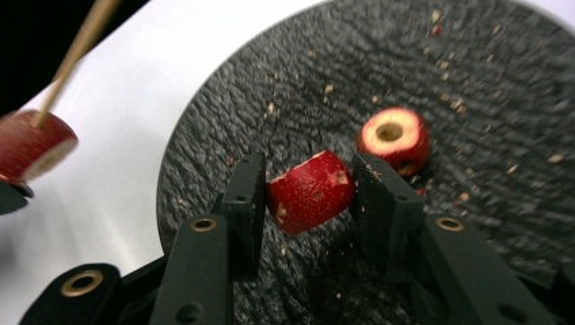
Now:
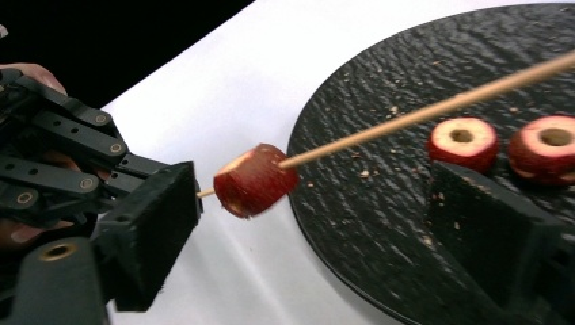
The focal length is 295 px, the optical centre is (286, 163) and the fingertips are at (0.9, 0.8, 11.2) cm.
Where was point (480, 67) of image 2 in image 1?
[350, 54]
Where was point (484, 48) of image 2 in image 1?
[355, 34]
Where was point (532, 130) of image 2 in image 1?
[372, 126]
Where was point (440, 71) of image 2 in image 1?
[314, 61]
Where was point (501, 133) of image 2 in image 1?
[354, 131]
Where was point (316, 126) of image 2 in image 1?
[193, 134]
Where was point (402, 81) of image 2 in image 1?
[280, 76]
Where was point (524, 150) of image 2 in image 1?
[364, 148]
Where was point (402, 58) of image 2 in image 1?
[281, 50]
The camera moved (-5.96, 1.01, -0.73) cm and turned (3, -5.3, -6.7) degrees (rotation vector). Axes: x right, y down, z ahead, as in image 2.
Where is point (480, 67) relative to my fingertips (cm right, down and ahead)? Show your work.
Match in image 1: (350, 54)
Lens distortion: small
With the camera's turn undone = (350, 54) rotated by (-3, 5.3, 6.7) degrees = (389, 78)
Disparity in x = 389 − 480 = -91 px
Pixels from centre = 389 − 286 = 103 px
Depth = (focal length × move right − pixels from centre × move ahead) ÷ disparity = (295 × (-5.96) − 103 × (-0.73)) ÷ (-91) = (-1758.2 − (-75.19)) ÷ (-91) = -1683.01 ÷ (-91) = 18.5 cm
Right of the camera ≈ 12.3 cm
Down from the camera ≈ -6.1 cm
From the fingertips = (right, down, depth) − fingertips = (12.3, -6.1, 18.5) − (0.9, 0.8, 11.2) = (11.4, -6.9, 7.3) cm
Is that point where the fingertips would close? no
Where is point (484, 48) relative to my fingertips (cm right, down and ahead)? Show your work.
Match in image 1: (355, 34)
Lens distortion: small
With the camera's turn undone = (355, 34) rotated by (-3, 5.3, 6.7) degrees = (397, 59)
Disparity in x = 397 − 484 = -87 px
Pixels from centre = 397 − 286 = 111 px
Depth = (focal length × move right − pixels from centre × move ahead) ÷ disparity = (295 × (-5.96) − 111 × (-0.73)) ÷ (-87) = (-1758.2 − (-81.03)) ÷ (-87) = -1677.17 ÷ (-87) = 19.3 cm
Right of the camera ≈ 13.1 cm
Down from the camera ≈ -7.6 cm
From the fingertips = (right, down, depth) − fingertips = (13.1, -7.6, 19.3) − (0.9, 0.8, 11.2) = (12.2, -8.4, 8.1) cm
Is that point where the fingertips would close? no
